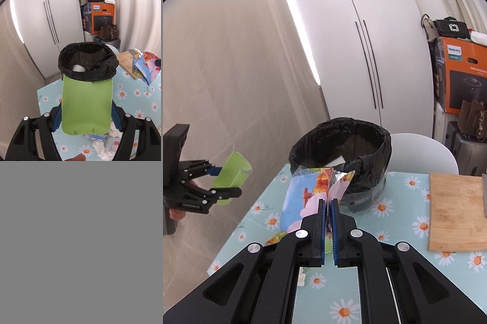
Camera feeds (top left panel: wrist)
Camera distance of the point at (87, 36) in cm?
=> 115.8
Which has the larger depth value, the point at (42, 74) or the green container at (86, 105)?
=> point at (42, 74)
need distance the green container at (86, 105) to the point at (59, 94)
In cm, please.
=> 34.0
